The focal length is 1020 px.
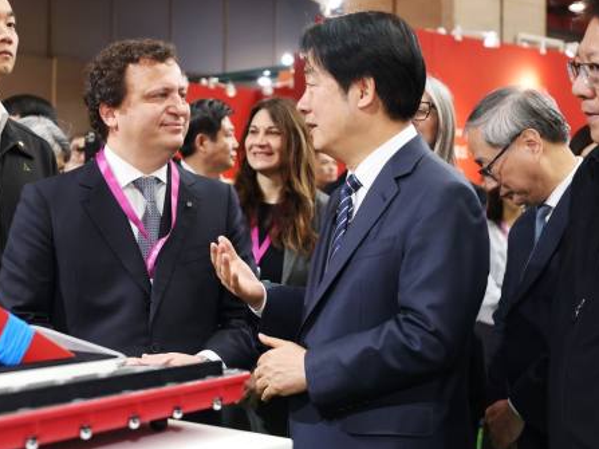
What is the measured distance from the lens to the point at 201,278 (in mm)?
2173

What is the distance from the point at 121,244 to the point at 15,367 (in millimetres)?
1229

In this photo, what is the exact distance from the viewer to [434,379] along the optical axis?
1.79 m

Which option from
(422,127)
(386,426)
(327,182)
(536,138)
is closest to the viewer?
(386,426)

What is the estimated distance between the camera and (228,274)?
6.00 feet

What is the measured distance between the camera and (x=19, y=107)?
5274 millimetres

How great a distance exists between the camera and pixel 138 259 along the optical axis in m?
2.12

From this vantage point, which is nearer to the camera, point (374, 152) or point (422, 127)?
point (374, 152)

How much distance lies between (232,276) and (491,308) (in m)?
2.61

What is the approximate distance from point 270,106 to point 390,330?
8.09 feet

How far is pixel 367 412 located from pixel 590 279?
0.43m

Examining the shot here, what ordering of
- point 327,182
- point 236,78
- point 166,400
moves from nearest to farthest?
point 166,400, point 327,182, point 236,78

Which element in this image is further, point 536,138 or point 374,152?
point 536,138

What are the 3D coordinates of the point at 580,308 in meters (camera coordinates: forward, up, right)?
(1.62, -0.13, 0.43)

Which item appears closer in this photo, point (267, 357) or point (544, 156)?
point (267, 357)

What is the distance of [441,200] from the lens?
5.76 ft

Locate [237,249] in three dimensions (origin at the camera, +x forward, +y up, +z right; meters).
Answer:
(2.30, -0.06, -0.14)

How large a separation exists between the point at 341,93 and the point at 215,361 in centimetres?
92

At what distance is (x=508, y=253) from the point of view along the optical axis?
2578 mm

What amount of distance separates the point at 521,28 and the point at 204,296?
7.63m

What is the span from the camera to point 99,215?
2.10 m

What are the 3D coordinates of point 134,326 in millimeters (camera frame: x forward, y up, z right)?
(2099, -211, -340)

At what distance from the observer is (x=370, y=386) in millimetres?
1697
